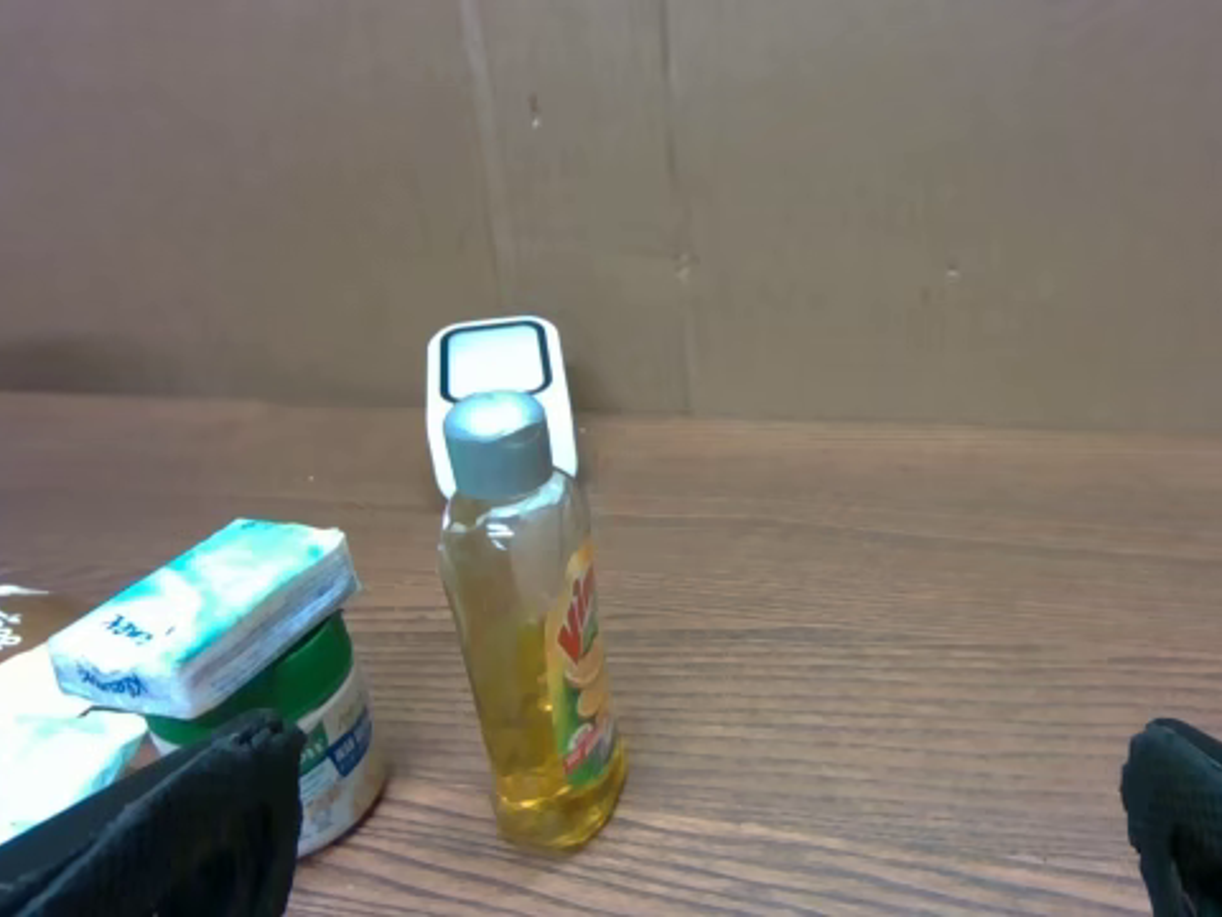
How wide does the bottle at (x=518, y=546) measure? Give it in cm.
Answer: 4.3
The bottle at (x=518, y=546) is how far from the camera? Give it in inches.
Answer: 9.9
